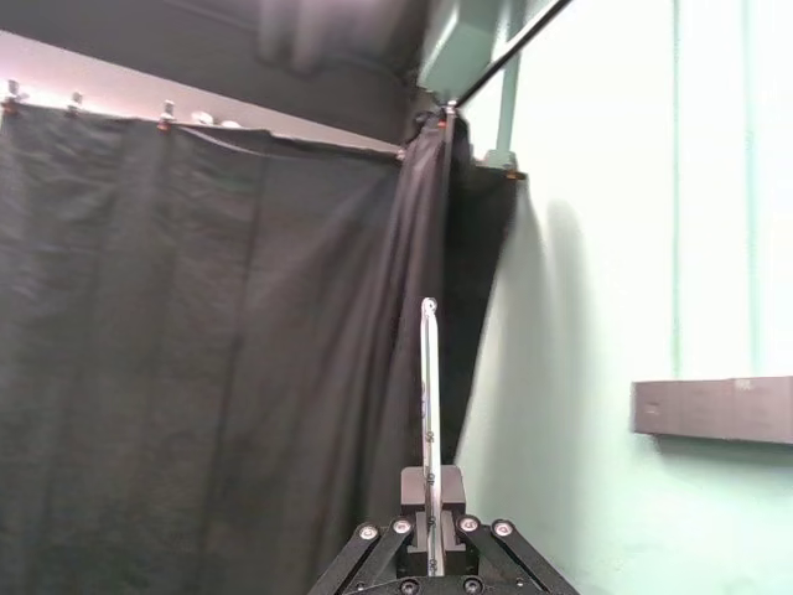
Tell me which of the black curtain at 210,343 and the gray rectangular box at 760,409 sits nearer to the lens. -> The gray rectangular box
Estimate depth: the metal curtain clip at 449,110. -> 123 centimeters
